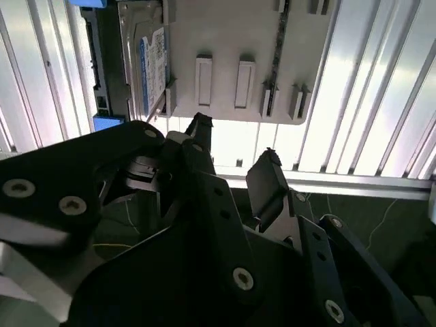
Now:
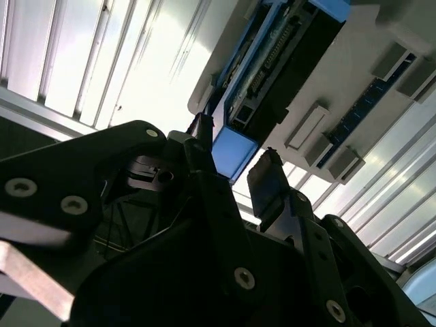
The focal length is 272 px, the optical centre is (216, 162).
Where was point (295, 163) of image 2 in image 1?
[253, 121]
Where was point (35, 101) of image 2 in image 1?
hidden
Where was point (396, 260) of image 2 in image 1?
[419, 176]
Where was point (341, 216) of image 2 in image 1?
[332, 152]
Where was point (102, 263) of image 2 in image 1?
on the gripper
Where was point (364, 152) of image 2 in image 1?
[317, 83]
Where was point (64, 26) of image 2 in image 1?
[28, 92]
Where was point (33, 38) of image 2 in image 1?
[15, 111]
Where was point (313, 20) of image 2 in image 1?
[96, 17]
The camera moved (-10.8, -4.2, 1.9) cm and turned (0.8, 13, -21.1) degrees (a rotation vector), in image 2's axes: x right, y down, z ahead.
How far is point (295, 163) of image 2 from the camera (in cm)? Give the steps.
In image 1: (253, 121)
Lens distortion: small
With the camera's turn undone = (253, 121) rotated by (-0.8, -13, 21.1) degrees = (204, 130)
Parallax in x = 204 - 295 = -91 px
Pixels from centre = 204 - 216 = -12 px
Depth = (focal length × move right - pixels from centre × move ahead) / parallax = (272 × (-10.8) - (-12) × 1.9) / (-91) = (-2937.6 - (-22.8)) / (-91) = -2914.8 / (-91) = 32.0 cm
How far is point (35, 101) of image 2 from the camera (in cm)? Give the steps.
In image 1: hidden, so can't triangulate
Estimated depth ≈ 29.7 cm
